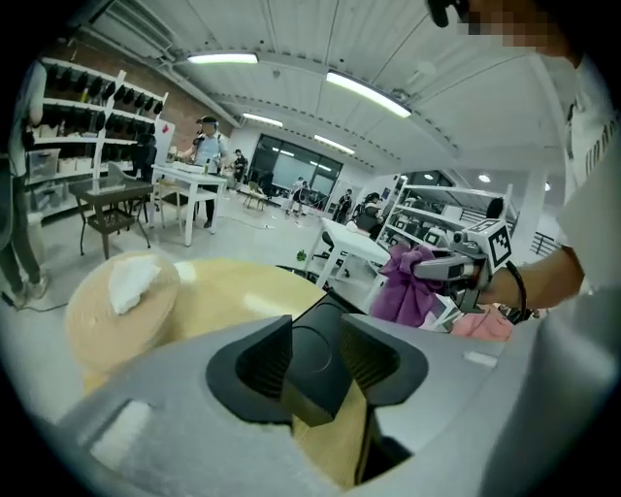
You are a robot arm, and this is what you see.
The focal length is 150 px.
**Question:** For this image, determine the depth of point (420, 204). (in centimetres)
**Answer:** That's 221.2 cm.

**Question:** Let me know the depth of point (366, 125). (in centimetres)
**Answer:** Estimated at 273.9 cm.

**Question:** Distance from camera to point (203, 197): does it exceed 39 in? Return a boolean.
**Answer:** True

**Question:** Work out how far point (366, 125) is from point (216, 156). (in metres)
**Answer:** I get 3.187 m.

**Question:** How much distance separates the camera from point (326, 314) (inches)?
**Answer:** I'd estimate 12.2 in.

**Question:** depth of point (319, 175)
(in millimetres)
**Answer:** Point (319, 175) sits about 5186 mm away.

